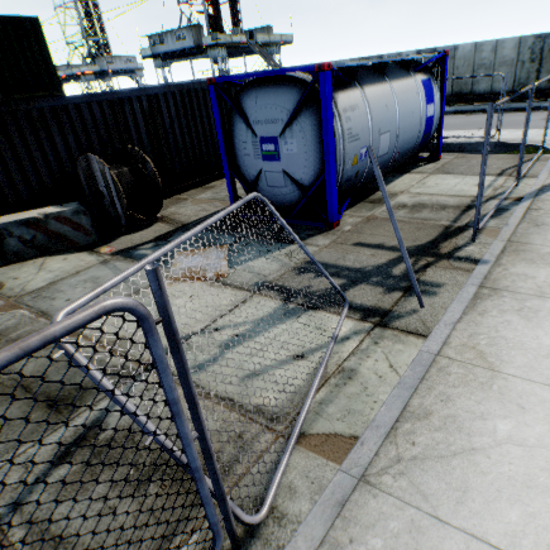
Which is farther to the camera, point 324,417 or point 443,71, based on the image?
point 443,71

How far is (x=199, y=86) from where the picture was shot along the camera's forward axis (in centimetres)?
1314

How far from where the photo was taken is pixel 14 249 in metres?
9.05

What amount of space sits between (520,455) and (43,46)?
21.9 m

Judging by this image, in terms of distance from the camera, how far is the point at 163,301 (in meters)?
1.90

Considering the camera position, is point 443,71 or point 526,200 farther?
point 443,71

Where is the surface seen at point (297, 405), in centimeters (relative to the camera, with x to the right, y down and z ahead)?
(24, 133, 400)

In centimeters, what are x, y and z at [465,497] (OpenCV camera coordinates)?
(145, 169, 287)

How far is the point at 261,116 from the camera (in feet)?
28.4

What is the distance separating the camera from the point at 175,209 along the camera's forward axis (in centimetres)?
1156

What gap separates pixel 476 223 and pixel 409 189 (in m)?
3.93

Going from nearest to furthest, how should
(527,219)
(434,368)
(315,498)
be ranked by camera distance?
(315,498) < (434,368) < (527,219)

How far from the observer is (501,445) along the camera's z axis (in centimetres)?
324

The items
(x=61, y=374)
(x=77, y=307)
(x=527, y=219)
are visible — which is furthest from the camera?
(x=527, y=219)

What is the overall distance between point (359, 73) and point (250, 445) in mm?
8617

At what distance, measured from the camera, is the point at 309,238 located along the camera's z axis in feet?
27.1

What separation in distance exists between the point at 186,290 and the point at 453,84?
2716 centimetres

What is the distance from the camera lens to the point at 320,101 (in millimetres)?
7925

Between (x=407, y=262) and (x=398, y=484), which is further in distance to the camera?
(x=407, y=262)

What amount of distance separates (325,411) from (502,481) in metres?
1.59

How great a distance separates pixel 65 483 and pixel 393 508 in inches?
91.1

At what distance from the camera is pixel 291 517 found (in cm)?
293

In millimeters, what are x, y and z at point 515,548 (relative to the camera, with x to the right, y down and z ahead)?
(1616, 1834, 2507)
